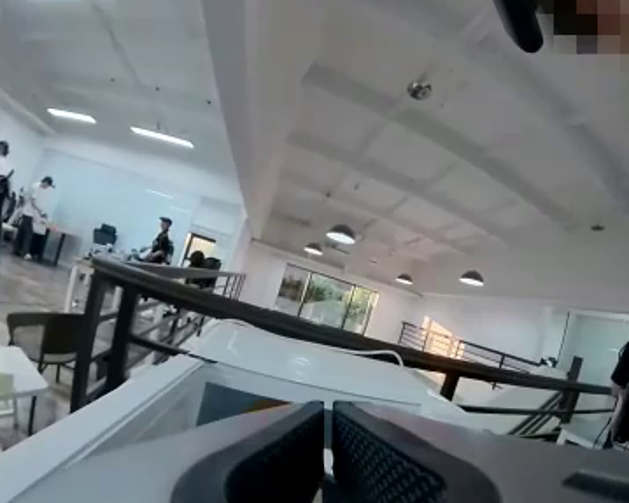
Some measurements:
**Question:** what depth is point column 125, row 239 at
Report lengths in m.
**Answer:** 4.70

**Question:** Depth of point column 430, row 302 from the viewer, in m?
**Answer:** 6.97

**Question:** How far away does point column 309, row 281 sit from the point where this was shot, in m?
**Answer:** 6.55

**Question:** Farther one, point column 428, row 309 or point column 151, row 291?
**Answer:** point column 428, row 309

